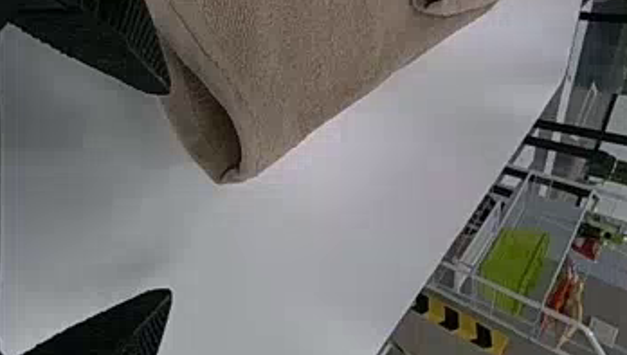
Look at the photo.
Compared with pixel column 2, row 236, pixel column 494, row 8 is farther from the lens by 13 inches.
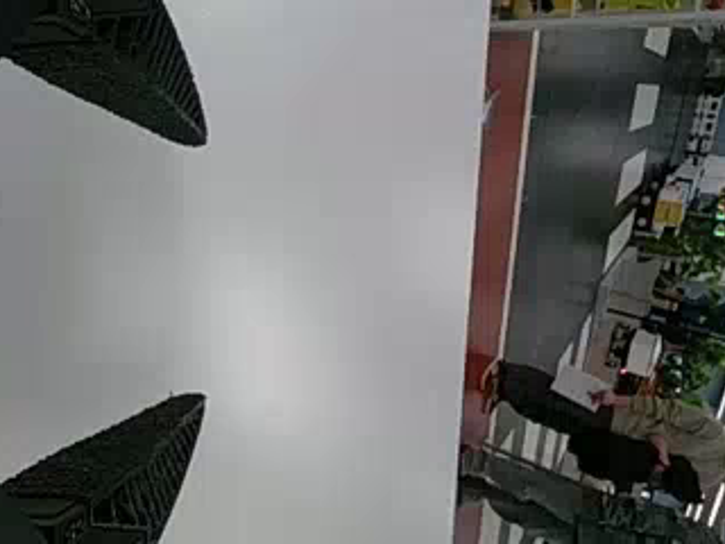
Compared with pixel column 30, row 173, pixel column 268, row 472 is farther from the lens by 7 inches.
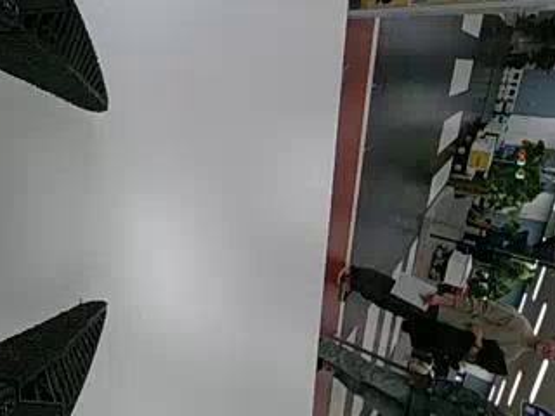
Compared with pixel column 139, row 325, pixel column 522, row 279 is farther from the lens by 296 inches.
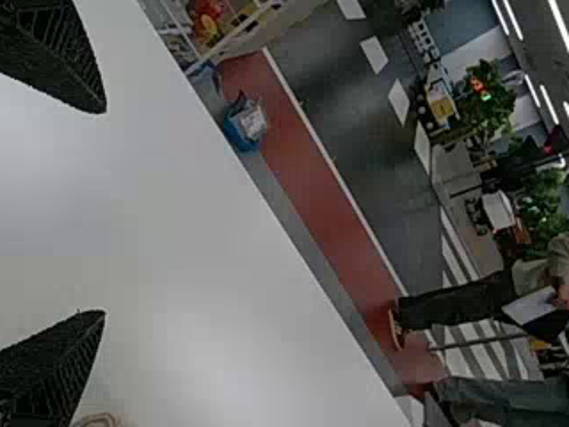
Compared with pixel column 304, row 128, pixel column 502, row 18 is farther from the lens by 165 inches.
